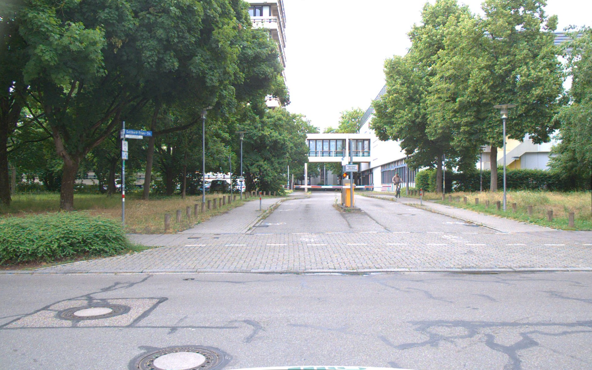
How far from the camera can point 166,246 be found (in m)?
12.3

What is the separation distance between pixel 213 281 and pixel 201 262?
2.01 m

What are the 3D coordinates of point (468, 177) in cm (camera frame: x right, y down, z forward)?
(1357, -36, 4026)

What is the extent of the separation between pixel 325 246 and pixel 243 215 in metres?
9.65

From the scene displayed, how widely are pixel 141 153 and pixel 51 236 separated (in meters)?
24.6

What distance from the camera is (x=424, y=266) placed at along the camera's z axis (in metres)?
9.62

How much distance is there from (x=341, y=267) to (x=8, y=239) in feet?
21.2

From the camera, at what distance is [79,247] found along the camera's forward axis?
1054 centimetres

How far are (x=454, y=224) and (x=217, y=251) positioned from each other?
354 inches

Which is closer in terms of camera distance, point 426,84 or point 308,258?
point 308,258

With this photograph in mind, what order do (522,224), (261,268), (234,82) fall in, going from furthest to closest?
(234,82) → (522,224) → (261,268)

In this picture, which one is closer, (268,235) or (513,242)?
(513,242)

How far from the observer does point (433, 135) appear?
31.5 meters

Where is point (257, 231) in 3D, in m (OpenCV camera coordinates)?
(-1.34, 1.45, 15.42)

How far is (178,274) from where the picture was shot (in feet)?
29.6

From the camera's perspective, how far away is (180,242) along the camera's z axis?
13.0 metres

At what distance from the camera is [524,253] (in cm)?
1096

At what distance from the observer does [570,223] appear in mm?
15482

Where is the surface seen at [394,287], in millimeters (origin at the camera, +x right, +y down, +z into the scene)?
(1439, 1545, 7667)

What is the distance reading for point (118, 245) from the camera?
11122mm

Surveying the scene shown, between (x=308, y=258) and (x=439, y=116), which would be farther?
(x=439, y=116)

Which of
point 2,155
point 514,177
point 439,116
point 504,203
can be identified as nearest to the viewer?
point 504,203

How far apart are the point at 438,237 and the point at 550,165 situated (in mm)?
35269
